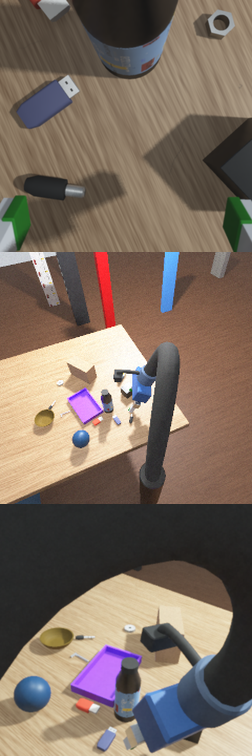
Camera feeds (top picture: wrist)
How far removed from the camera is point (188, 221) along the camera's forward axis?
0.200 metres

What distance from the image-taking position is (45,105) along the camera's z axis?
0.196 m

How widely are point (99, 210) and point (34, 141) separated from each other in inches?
2.68

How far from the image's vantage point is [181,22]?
0.665 feet

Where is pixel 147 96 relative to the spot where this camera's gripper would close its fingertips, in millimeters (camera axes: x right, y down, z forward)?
(15, -62, 66)

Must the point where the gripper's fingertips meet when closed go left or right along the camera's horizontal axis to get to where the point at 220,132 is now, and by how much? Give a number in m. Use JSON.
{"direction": "right", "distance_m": 0.065}

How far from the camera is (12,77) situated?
0.679 feet

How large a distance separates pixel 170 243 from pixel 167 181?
43 millimetres

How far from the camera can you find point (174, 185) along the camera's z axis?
0.201 metres

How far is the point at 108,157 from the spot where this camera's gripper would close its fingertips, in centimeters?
7.0

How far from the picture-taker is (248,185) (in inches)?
6.17

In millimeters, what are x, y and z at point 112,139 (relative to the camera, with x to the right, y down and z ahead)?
(-10, 9, 203)

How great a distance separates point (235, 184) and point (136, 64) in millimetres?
86

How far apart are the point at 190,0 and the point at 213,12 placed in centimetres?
1.9

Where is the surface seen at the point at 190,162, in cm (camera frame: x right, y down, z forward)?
(4.5, 2.6, 20.1)

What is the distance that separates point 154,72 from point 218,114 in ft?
0.175

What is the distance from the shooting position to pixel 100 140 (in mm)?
203

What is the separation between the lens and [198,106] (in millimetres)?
201

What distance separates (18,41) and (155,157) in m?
0.130

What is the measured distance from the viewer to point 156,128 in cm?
20.2

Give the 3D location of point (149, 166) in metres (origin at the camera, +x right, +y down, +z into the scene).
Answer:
(0.017, 0.028, 0.202)
